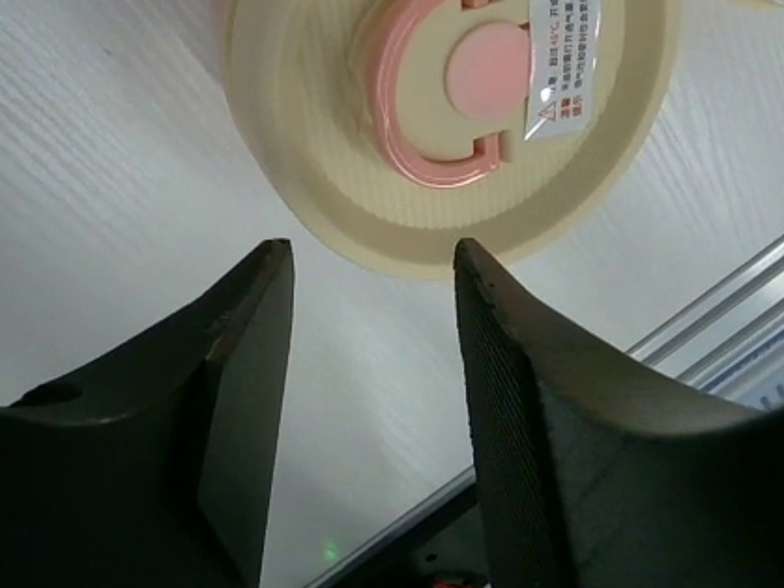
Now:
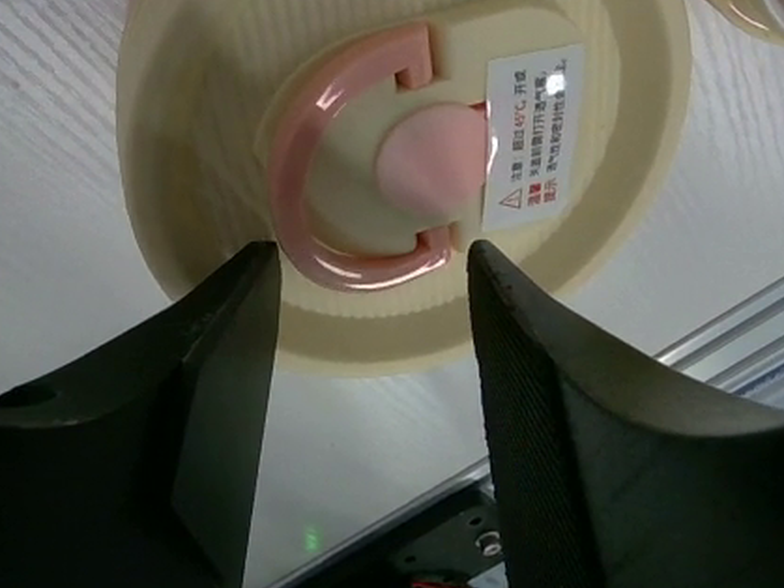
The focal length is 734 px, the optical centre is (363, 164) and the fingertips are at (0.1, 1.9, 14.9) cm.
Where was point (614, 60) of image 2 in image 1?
out of view
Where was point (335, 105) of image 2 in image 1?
[414, 22]
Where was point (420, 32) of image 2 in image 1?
out of view
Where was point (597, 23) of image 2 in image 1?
out of view
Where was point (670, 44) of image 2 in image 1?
out of view
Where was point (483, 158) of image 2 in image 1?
[527, 72]
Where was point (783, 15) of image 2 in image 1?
out of view
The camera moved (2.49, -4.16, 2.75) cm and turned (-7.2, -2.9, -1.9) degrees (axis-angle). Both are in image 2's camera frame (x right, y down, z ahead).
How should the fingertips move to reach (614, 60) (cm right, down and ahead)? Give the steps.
Same point in image 1: out of view, so can't triangulate
Depth by eye ≈ 15.2 cm
Right of the camera = (x − centre x) × depth / focal length = (614 − 363) × 15.2 / 734 = 5.2 cm
Down from the camera = (y − centre y) × depth / focal length = (60 − 164) × 15.2 / 734 = -2.2 cm
From the fingertips = (right, down, depth) − fingertips = (5.2, -2.2, 15.2) − (0.1, 1.9, 14.9) = (5.1, -4.1, 0.3) cm
Would the fingertips close on that exact spot? no
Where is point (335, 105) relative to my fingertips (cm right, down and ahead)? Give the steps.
Same point in image 1: (414, 22)
Lens distortion: small
With the camera's turn undone = (414, 22) rotated by (7.2, 2.9, 1.9) degrees = (460, -75)
Disparity in y = -75 − 105 = -180 px
Pixels from centre = -75 − 164 = -239 px
Depth = (focal length × move down − pixels from centre × move ahead) / disparity = (734 × (-4.16) − (-239) × 2.75) / (-180) = (-3053.44 − (-657.25)) / (-180) = -2396.19 / (-180) = 13.3 cm
Right of the camera = (x − centre x) × depth / focal length = (335 − 363) × 13.3 / 734 = -0.5 cm
Down from the camera = (y − centre y) × depth / focal length = (105 − 164) × 13.3 / 734 = -1.1 cm
From the fingertips = (right, down, depth) − fingertips = (-0.5, -1.1, 13.3) − (0.1, 1.9, 14.9) = (-0.6, -3.0, -1.6) cm
Would the fingertips close on that exact spot? no
